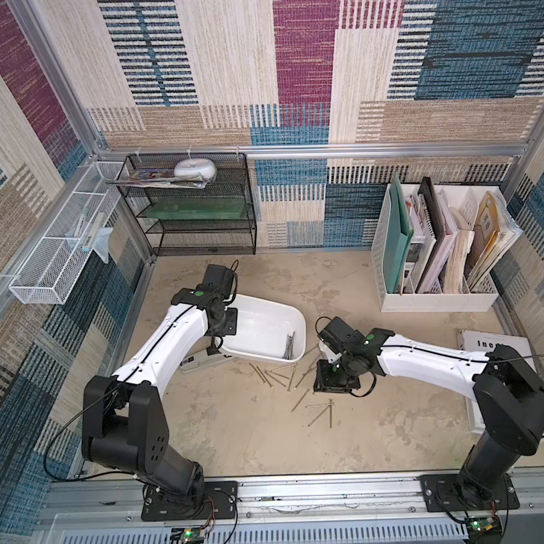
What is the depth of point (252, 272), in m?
1.173
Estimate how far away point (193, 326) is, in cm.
57.0
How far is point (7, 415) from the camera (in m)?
0.666
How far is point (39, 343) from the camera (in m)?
0.745
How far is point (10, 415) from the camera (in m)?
0.672
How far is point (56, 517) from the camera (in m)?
0.730
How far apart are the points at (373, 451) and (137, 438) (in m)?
0.573
